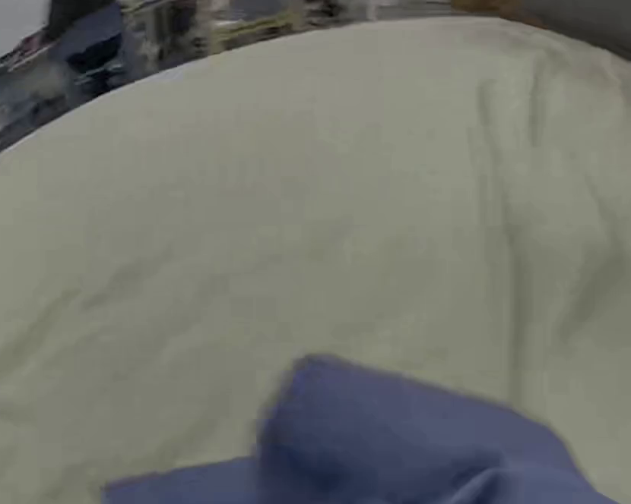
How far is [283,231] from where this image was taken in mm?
347

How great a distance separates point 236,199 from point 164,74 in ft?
3.069

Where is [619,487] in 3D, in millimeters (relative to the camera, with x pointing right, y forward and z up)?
(133, 137, -102)

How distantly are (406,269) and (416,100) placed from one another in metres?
0.339

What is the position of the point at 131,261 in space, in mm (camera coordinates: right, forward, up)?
(-162, 371, 0)

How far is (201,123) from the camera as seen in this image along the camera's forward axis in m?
0.634

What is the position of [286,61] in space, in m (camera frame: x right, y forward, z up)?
(-0.078, 0.869, 0.393)

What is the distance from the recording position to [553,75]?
23.64 inches

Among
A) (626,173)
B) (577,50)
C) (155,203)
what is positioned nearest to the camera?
(626,173)

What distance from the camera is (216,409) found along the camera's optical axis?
22.7cm

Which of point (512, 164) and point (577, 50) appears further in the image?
point (577, 50)

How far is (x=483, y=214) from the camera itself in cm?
31.6

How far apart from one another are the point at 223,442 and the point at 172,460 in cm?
3.1

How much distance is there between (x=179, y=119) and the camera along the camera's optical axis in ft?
2.249

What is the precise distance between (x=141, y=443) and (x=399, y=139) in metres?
0.366

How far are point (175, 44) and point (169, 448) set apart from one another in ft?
14.403

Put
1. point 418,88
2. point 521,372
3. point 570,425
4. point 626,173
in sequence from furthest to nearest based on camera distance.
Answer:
point 418,88 > point 626,173 > point 521,372 > point 570,425

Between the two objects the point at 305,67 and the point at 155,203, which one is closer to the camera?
the point at 155,203

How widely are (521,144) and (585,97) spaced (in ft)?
0.756

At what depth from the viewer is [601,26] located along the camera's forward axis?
0.833 meters

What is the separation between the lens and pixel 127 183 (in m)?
0.520

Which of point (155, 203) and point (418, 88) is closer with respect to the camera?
point (155, 203)

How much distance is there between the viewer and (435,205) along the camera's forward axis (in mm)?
336
